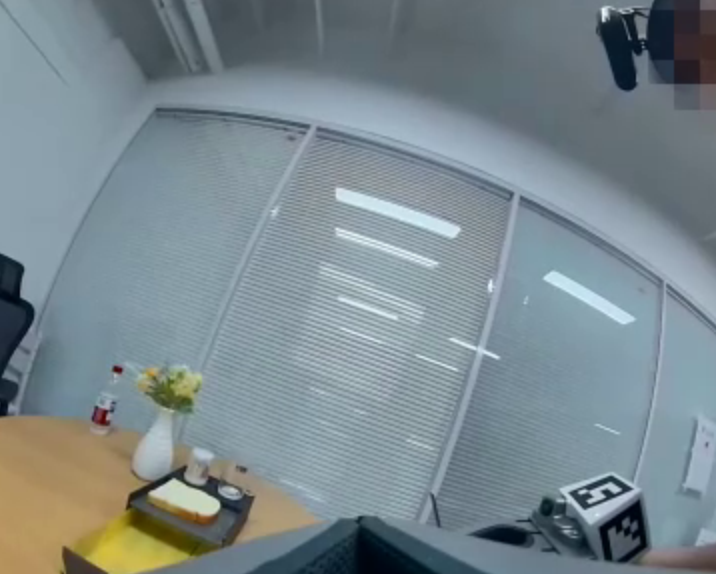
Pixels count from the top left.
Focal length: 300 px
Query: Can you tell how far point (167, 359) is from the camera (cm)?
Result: 117.0cm from the camera.
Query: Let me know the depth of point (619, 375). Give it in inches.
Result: Point (619, 375) sits about 48.0in away.
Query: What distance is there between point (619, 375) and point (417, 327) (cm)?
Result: roughly 110.6cm
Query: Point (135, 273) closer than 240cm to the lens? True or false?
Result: true
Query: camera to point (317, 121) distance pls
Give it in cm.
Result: It's about 160.9cm away.
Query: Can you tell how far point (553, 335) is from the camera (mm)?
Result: Estimated at 1268mm.
